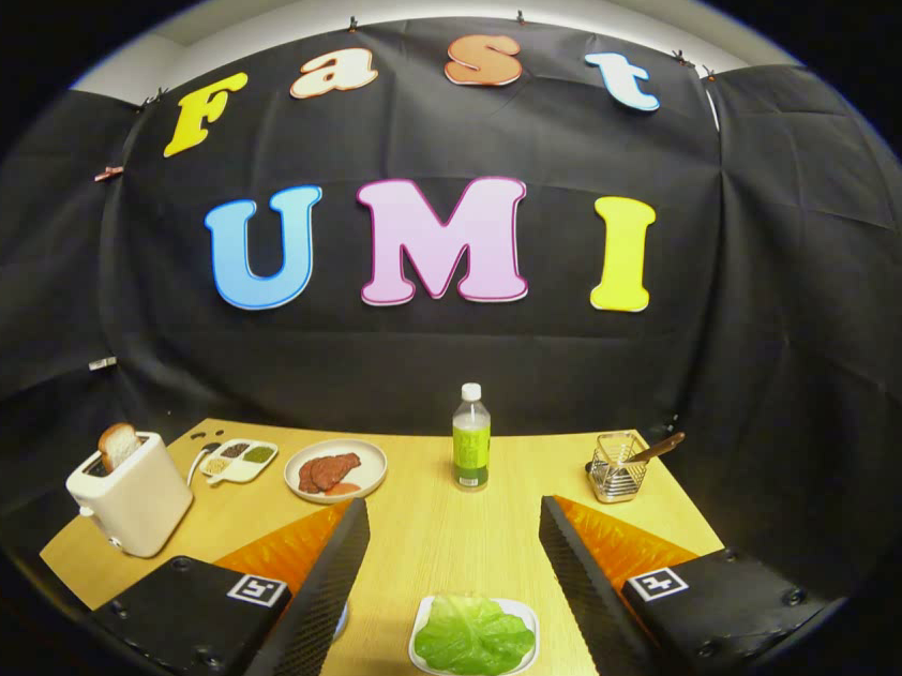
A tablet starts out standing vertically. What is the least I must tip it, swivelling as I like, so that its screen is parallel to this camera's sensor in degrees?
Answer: 14
